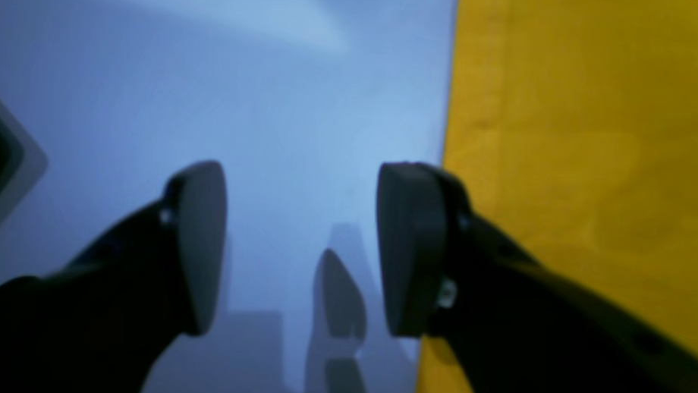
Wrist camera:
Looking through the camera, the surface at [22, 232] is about 24.6cm away.
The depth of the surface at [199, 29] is 23.2cm.
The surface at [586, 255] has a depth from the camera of 15.0cm.
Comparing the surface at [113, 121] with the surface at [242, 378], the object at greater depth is the surface at [113, 121].
